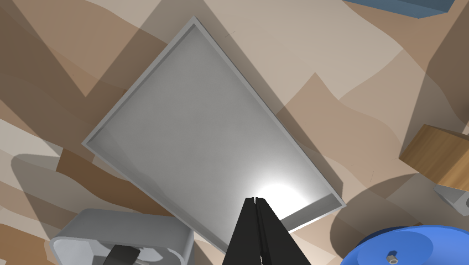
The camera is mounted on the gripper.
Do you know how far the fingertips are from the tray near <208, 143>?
0.097 m
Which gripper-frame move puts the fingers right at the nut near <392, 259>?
0.188 m right / 0.166 m down / 0.078 m forward
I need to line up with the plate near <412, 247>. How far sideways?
0.210 m right
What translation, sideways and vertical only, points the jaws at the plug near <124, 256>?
0.156 m left / 0.173 m down
